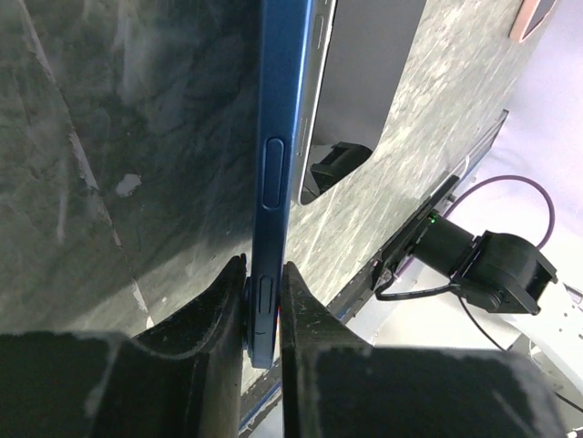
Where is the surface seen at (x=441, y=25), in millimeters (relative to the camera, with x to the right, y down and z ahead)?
(85, -109, 223)

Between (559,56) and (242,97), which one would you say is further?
(559,56)

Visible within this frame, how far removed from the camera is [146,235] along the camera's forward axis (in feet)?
0.410

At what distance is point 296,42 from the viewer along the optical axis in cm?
7.3

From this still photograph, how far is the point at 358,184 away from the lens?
0.259 m

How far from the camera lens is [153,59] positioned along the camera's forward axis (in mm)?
93

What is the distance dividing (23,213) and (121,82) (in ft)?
0.124

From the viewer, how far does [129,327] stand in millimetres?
144

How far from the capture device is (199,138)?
0.395ft

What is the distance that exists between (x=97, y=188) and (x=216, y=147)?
4.1 cm

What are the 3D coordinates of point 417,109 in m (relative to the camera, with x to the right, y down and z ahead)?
(0.087, -0.075, 0.272)

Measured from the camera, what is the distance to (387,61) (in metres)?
0.175

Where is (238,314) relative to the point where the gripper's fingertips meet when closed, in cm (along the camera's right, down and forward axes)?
(-0.5, 0.7, -4.4)

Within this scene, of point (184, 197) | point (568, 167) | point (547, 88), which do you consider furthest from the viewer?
point (568, 167)

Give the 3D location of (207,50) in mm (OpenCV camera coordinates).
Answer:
(-23, -45, 104)

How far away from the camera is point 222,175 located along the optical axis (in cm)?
13.9

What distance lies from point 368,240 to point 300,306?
0.277 m

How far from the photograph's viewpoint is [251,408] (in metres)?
0.356

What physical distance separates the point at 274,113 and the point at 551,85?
65.4cm

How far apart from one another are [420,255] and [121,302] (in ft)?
1.391

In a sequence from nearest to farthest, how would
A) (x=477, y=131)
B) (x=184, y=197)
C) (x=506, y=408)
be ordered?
(x=506, y=408) → (x=184, y=197) → (x=477, y=131)

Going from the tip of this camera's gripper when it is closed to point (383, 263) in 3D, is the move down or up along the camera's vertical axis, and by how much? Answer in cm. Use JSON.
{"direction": "down", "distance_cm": 3.1}

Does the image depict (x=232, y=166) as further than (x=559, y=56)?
No

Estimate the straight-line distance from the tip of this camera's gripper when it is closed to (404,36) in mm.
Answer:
119

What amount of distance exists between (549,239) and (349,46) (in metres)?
0.719

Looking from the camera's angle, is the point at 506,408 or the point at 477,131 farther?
the point at 477,131

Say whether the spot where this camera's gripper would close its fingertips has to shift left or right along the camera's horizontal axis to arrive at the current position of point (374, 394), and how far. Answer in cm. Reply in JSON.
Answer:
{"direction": "right", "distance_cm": 1.6}
